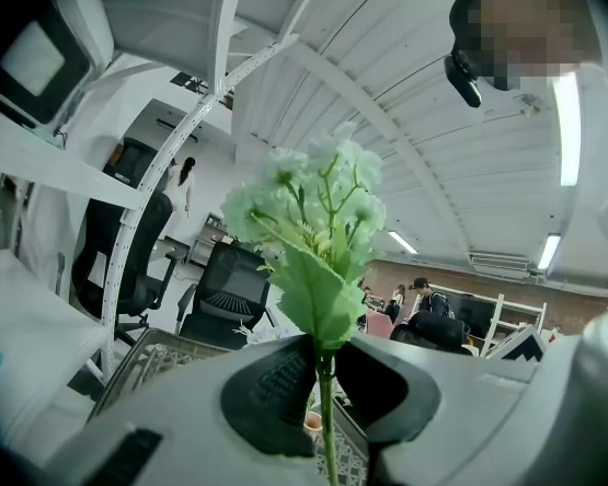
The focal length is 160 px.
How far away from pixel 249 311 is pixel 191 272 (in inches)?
109.60

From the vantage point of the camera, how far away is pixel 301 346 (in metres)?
0.085

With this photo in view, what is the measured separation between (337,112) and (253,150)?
1908 millimetres

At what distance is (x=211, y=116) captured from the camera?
253.9cm

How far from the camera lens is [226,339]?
0.860 meters

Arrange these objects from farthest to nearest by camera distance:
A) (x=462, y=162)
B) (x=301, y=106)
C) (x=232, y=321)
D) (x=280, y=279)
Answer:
(x=301, y=106) → (x=462, y=162) → (x=232, y=321) → (x=280, y=279)

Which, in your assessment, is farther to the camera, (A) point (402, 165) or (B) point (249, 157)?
(B) point (249, 157)

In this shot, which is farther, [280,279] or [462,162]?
[462,162]

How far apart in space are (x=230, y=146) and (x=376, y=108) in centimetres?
307.2

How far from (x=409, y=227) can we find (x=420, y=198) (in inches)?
46.50

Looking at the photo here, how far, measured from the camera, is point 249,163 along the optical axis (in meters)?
3.793

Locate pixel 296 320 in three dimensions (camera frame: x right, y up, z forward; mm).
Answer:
(-5, -49, 98)

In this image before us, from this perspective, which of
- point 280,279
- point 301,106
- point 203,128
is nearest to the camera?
point 280,279

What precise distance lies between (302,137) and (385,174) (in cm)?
145.6

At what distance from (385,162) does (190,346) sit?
9.180 ft

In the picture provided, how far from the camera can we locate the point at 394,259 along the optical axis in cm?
421.5

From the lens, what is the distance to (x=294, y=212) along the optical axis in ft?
0.340

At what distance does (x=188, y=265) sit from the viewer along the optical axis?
3345 mm

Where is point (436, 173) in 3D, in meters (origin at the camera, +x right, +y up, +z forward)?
(1.814, 1.008, 1.819)

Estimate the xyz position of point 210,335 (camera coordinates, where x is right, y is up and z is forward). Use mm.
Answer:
(-556, -531, 830)

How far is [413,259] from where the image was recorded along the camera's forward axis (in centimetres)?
405.3

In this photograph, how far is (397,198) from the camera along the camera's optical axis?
279.3cm

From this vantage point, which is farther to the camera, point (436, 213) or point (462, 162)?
point (436, 213)
